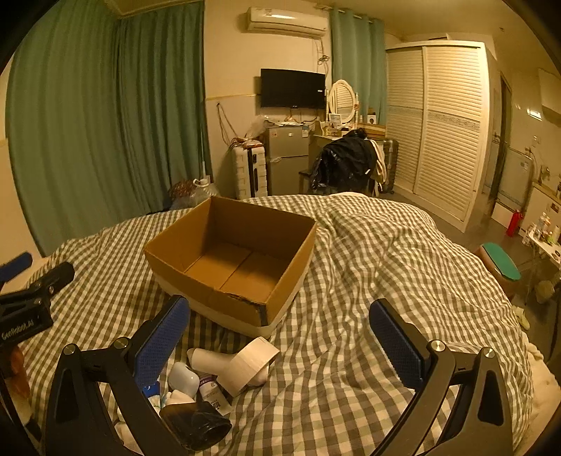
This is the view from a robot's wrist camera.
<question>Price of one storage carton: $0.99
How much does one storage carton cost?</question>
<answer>One storage carton costs $0.99.</answer>
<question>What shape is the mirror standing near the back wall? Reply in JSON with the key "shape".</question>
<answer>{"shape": "oval"}</answer>
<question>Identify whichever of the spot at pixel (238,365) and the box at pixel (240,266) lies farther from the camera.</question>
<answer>box</answer>
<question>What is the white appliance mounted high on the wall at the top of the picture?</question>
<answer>an air conditioner</answer>
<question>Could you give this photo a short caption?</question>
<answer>Open cardboard box on a striped bed</answer>
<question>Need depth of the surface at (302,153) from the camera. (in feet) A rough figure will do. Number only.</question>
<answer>7</answer>
